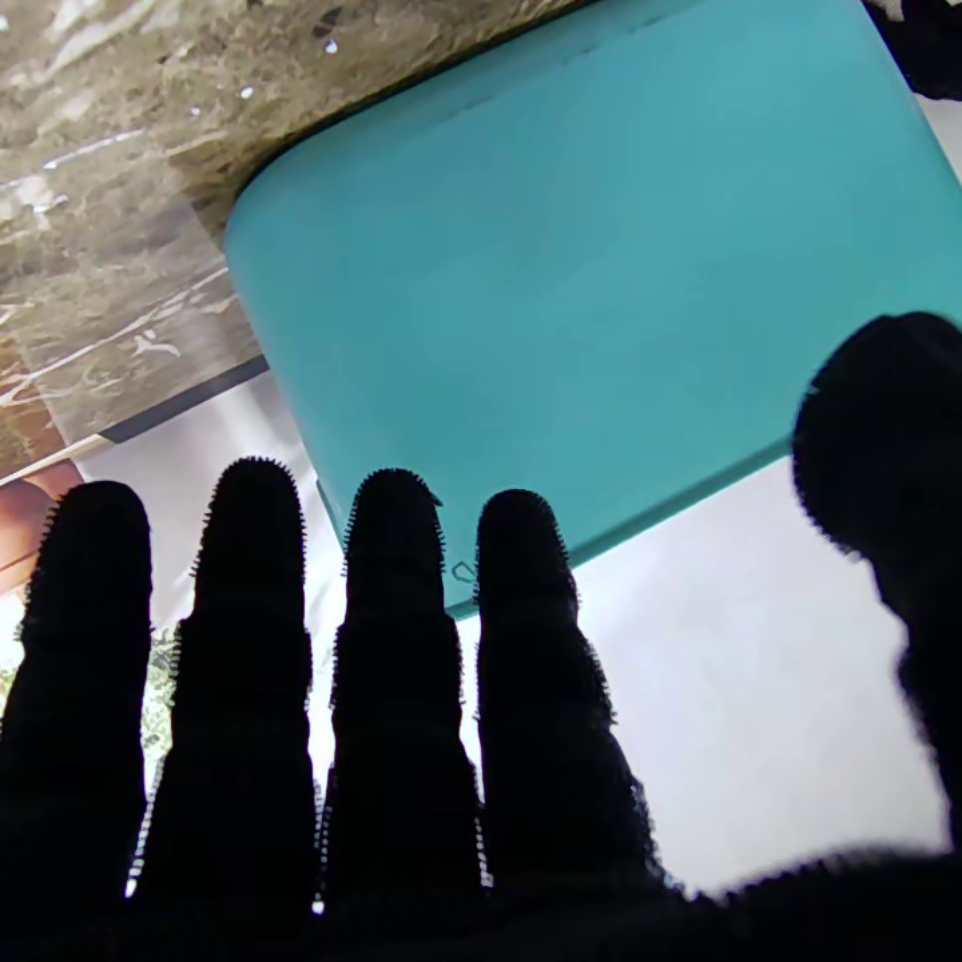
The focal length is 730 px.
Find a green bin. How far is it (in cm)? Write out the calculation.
Position in the image: (587, 281)
Endpoints: (299, 428), (915, 101)
Apparent span = √((915 − 299)² + (428 − 101)²) = 697 px
True span ≈ 22.4 cm
Distance = focal length × true span / apparent span = 730 × 22.4 / 697 = 23.5 cm
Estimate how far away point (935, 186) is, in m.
0.23
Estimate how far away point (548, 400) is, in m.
0.21
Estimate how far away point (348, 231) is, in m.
0.21
